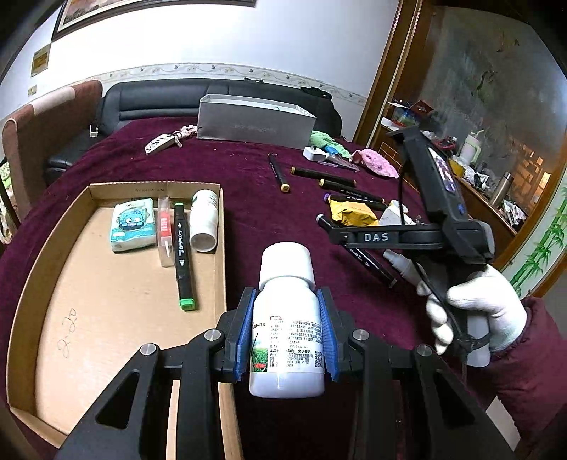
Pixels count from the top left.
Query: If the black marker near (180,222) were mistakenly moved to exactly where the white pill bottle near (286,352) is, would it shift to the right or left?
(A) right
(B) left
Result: A
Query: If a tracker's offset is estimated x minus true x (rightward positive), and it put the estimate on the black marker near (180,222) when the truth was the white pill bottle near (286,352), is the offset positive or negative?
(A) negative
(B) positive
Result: A
